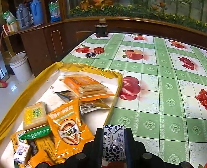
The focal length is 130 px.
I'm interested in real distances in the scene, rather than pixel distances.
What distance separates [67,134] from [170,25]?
1.289 m

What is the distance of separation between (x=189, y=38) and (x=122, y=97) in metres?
1.251

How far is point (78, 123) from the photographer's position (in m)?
0.171

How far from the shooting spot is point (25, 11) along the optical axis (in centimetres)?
116.4

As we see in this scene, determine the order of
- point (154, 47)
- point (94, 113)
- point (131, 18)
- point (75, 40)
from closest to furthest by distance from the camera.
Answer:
point (94, 113) → point (154, 47) → point (131, 18) → point (75, 40)

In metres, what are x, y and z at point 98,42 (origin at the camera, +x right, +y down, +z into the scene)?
(-0.025, -0.178, 0.533)

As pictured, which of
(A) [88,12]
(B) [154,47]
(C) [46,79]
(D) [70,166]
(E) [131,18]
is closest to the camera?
(D) [70,166]

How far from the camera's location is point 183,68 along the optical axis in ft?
1.206

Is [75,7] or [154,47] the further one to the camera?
[75,7]

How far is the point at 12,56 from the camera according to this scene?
1.625 m

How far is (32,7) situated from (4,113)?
4.451ft

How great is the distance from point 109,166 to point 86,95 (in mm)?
123

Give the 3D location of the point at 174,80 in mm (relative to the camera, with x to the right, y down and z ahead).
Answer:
(197, -15, 316)

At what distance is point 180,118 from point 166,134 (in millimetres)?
56

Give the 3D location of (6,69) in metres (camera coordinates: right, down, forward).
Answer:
(-1.837, -0.347, 1.876)

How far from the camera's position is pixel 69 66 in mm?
318

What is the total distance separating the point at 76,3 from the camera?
3.971 ft

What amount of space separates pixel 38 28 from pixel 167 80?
1.436 metres

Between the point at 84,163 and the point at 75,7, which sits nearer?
the point at 84,163

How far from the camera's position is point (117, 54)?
1.440ft

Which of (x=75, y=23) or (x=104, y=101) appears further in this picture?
(x=75, y=23)

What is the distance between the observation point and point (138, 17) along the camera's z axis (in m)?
1.131

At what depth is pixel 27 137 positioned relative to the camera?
6.19 inches
